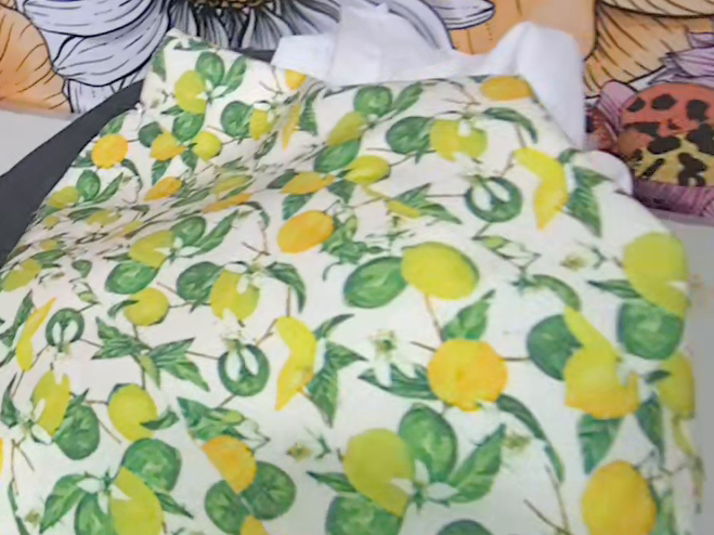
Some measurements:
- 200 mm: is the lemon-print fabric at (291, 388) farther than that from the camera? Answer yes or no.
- yes
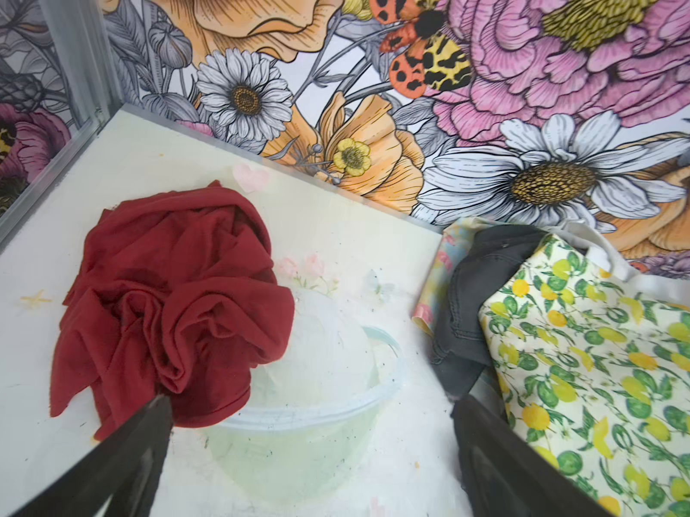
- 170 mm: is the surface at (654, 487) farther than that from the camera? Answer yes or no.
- yes
